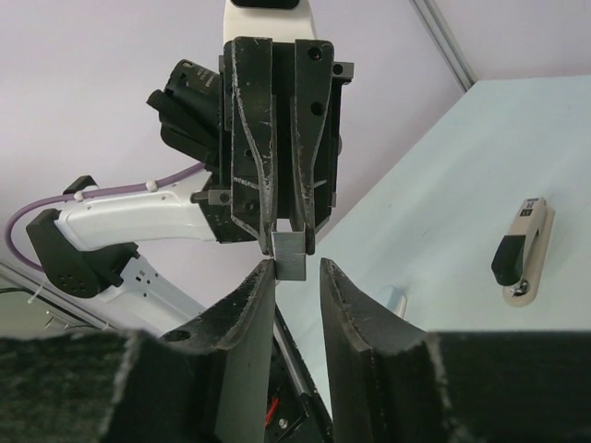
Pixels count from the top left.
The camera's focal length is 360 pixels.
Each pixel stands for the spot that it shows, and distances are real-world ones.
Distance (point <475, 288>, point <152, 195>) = 433 millimeters
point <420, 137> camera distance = 882 millimeters
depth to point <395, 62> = 807 millimeters
